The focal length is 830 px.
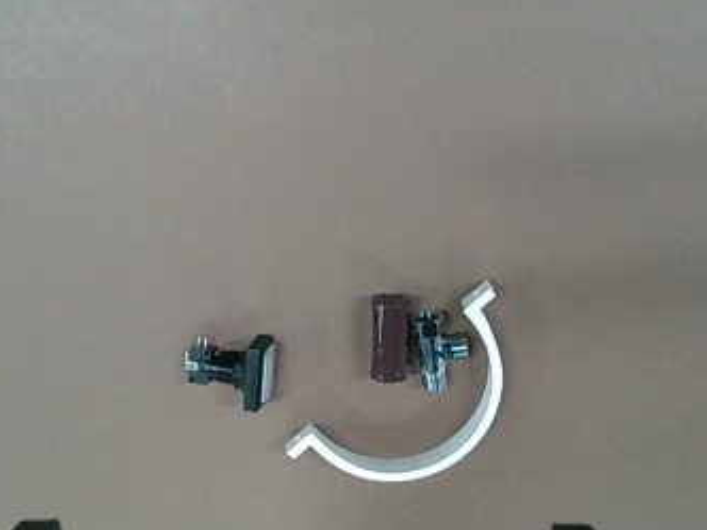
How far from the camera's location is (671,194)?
0.600 meters

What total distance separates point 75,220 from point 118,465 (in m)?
0.195

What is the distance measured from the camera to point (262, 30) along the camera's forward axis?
1.866 ft

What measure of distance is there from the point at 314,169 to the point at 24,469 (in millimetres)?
328

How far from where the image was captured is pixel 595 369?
0.631 meters

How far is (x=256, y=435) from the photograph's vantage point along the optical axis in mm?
641

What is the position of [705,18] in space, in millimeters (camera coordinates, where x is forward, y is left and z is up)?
(569, -246, 172)

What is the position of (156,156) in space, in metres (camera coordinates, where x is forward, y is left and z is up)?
(0.589, 0.140, 0.078)

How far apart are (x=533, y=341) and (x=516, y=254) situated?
70mm

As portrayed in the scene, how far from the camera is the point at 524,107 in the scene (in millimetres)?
583

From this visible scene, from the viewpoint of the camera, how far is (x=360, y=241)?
60.6cm

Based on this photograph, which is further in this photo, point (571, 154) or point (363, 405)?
point (363, 405)

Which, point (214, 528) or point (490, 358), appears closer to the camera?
point (490, 358)

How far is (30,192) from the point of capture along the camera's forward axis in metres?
0.594

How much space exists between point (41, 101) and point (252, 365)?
23.9cm

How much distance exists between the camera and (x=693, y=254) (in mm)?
610

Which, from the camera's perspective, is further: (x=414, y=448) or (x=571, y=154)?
(x=414, y=448)

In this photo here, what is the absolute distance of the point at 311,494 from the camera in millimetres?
654

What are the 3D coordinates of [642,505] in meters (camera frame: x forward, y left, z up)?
(0.660, -0.232, -0.193)

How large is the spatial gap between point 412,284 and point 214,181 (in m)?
0.163

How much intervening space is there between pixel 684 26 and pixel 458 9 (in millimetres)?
159
